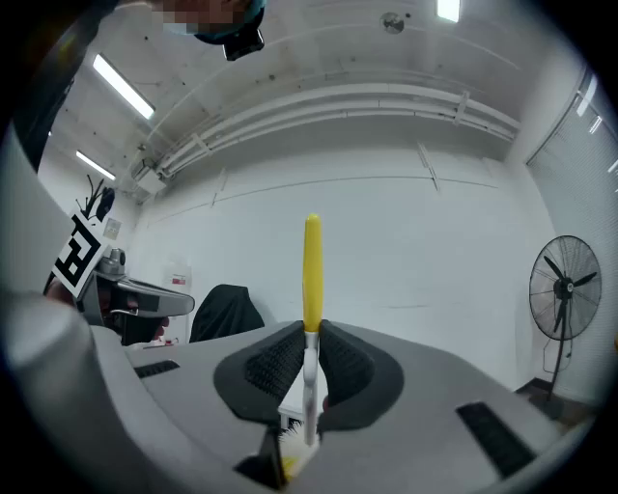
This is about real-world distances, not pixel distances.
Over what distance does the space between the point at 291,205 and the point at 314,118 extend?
955 mm

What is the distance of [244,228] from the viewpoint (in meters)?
1.434

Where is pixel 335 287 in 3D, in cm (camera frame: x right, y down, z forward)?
(17.6, 29.3, 105.3)

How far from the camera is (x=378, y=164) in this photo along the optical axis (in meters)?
1.291

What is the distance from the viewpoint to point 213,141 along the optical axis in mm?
1462

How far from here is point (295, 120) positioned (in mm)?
1238

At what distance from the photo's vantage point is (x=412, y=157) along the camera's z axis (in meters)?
1.226

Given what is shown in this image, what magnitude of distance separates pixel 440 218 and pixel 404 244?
44.7 centimetres

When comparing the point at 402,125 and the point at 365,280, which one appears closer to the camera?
the point at 365,280

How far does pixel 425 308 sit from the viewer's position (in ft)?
2.769

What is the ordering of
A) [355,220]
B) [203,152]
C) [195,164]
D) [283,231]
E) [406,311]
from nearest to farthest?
[406,311] < [355,220] < [283,231] < [203,152] < [195,164]

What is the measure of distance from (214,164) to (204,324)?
8.208ft

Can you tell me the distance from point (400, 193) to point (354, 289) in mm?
934

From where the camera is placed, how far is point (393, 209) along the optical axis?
111.4 centimetres

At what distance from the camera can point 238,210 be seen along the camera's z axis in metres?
1.534

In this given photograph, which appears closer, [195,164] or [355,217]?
[355,217]

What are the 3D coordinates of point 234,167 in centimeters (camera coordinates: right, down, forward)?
(-114.7, -119.0, 184.6)

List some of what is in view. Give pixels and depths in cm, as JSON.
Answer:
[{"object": "brush", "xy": [311, 266], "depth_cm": 10.0}]
